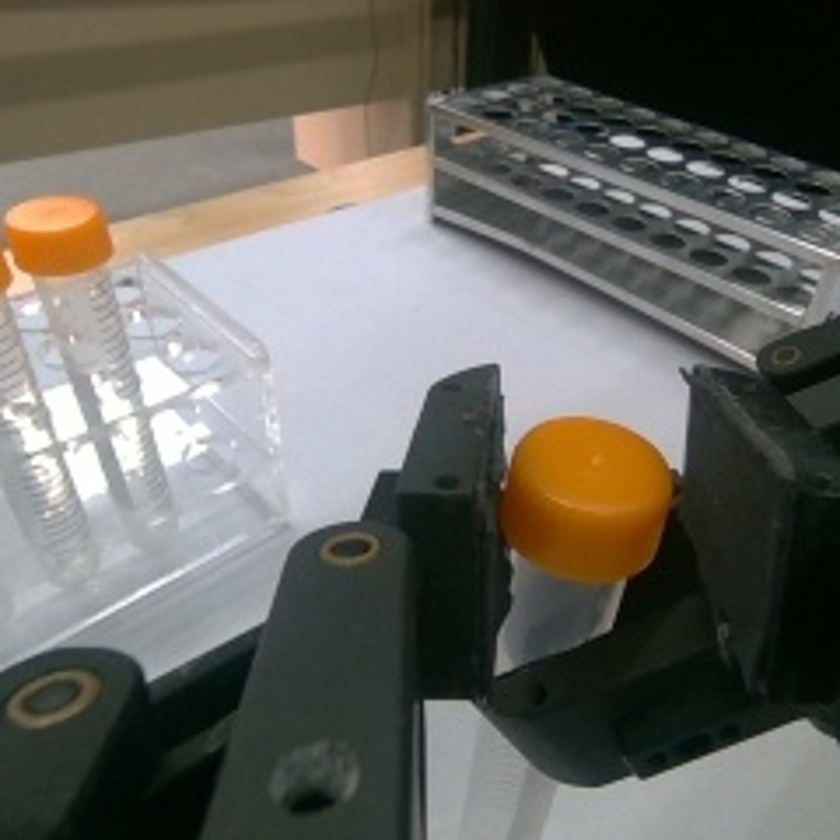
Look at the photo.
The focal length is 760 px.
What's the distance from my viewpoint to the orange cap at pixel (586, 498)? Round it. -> 4in
